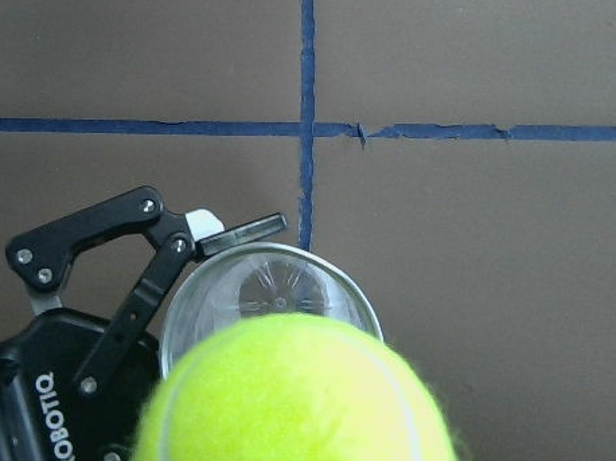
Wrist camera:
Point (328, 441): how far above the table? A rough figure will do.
approximately 11 inches

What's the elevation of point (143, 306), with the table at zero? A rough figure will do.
approximately 8 inches

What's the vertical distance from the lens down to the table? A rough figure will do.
approximately 17 inches

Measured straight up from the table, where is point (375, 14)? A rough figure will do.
approximately 0 inches

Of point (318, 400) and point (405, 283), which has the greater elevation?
point (318, 400)

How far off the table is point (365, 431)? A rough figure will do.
approximately 11 inches

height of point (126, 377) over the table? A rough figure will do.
approximately 8 inches

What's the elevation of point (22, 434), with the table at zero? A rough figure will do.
approximately 9 inches

